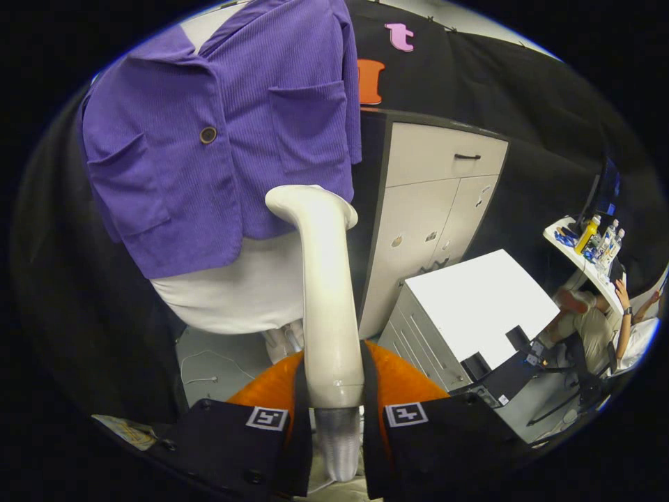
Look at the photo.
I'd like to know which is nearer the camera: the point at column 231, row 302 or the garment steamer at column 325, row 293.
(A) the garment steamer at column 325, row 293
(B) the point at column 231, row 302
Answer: A
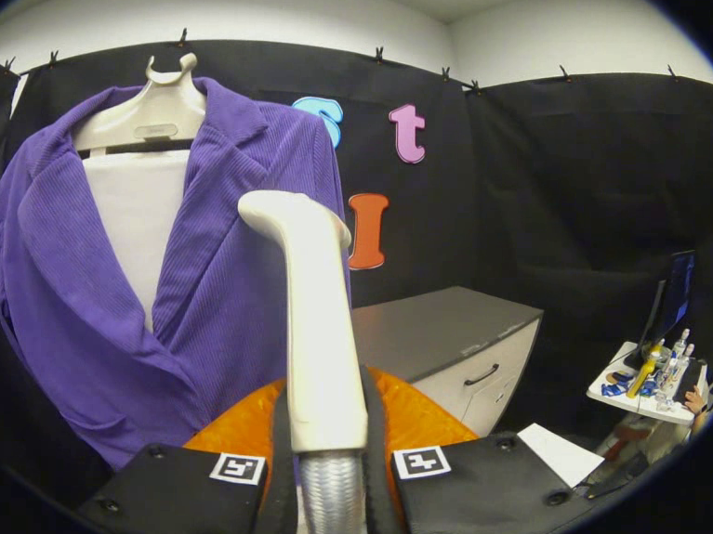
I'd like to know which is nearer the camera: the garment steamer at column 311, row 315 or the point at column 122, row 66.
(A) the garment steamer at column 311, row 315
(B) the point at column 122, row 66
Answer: A
